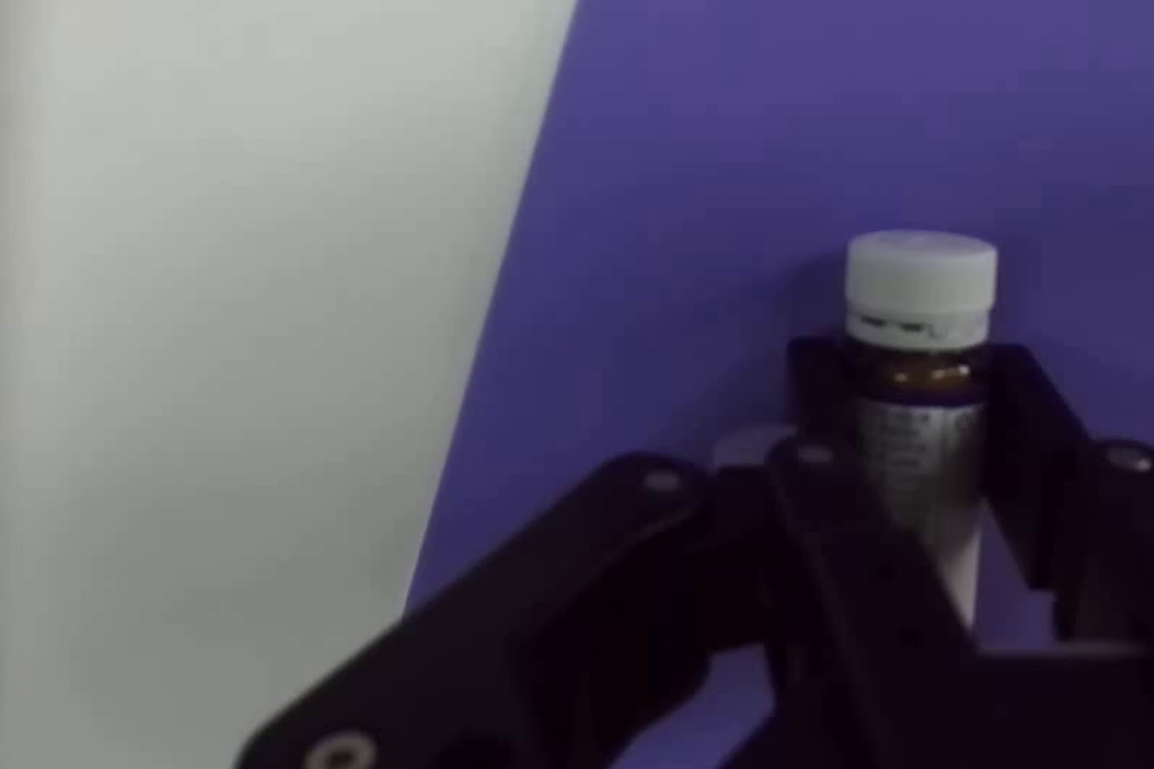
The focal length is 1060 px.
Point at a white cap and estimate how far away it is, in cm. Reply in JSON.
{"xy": [923, 275], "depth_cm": 15.5}
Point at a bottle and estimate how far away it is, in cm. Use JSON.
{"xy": [926, 440], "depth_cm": 15.6}
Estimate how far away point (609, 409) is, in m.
0.189
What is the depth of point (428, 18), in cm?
17.1
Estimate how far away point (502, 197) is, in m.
0.179
